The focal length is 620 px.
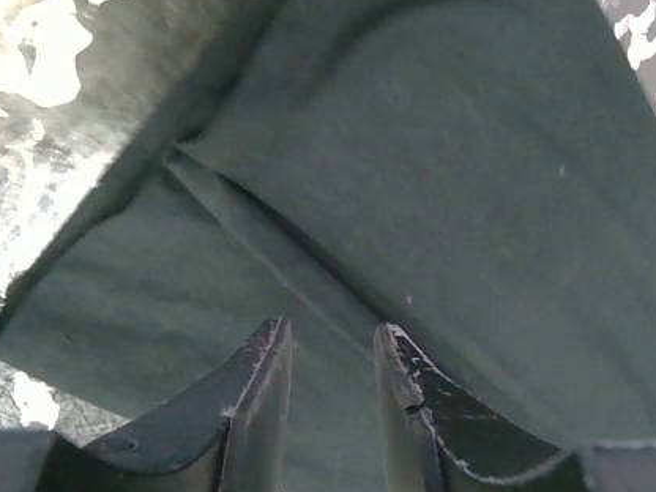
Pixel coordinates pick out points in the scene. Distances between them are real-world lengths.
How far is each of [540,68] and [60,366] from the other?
230 millimetres

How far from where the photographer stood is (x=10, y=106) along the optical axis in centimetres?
20.9

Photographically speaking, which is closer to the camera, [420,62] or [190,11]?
[190,11]

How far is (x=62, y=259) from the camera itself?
0.233 meters

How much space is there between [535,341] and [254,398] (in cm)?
24.6

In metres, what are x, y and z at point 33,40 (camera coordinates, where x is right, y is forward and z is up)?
(-0.096, 0.203, 0.067)

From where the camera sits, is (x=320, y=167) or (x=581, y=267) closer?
(x=320, y=167)

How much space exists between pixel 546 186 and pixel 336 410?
0.144 metres

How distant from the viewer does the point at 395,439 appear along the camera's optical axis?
118 mm

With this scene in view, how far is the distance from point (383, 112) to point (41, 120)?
12.4cm

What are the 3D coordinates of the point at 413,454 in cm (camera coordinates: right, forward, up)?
(1.3, 9.1, -3.1)

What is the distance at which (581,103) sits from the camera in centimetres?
26.2

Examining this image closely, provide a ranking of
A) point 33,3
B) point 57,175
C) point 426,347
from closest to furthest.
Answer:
point 33,3, point 57,175, point 426,347

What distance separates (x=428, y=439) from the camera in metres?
0.081

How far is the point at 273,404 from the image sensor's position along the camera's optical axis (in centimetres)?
12.1

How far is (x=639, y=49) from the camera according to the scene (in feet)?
0.852

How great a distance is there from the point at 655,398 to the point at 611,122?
179mm

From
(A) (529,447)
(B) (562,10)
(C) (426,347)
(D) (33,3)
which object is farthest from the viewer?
(C) (426,347)

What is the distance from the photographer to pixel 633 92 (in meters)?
0.267

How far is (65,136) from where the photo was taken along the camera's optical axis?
21.7 centimetres

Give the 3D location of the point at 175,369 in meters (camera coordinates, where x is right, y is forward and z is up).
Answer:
(-0.065, 0.264, -0.053)

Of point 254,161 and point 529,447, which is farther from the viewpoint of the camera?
point 254,161

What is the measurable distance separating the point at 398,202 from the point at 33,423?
179mm
